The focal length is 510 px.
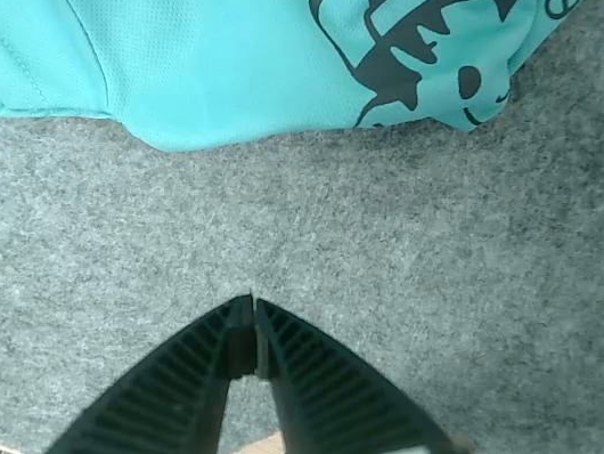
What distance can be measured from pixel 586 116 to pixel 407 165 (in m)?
0.070

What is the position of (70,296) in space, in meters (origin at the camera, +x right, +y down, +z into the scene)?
(-0.102, 0.030, 0.223)

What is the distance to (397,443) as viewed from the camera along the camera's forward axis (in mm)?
81

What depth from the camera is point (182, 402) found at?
9.2cm

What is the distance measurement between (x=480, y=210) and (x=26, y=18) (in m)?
0.186

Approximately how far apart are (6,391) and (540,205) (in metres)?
0.251

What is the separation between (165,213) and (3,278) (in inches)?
3.08

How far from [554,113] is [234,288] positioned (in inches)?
5.77

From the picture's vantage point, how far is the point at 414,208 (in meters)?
0.213

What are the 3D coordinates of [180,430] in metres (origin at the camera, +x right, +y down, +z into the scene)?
(-0.020, 0.034, 0.086)

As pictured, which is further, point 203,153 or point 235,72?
point 203,153

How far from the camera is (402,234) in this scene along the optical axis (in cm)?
21.6

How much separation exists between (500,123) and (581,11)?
4.7 centimetres

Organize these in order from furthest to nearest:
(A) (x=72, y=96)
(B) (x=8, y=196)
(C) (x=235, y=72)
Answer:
(B) (x=8, y=196) → (A) (x=72, y=96) → (C) (x=235, y=72)

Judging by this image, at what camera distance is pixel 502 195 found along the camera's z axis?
21.3cm

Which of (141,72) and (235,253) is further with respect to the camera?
(235,253)

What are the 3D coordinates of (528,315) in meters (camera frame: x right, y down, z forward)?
(0.099, 0.039, 0.230)

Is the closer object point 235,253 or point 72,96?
point 72,96

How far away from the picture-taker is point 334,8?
16.1 centimetres

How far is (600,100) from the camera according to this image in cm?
20.2

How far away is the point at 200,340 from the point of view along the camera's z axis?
0.111 meters

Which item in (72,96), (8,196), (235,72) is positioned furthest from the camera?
(8,196)

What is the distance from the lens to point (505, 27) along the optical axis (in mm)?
177
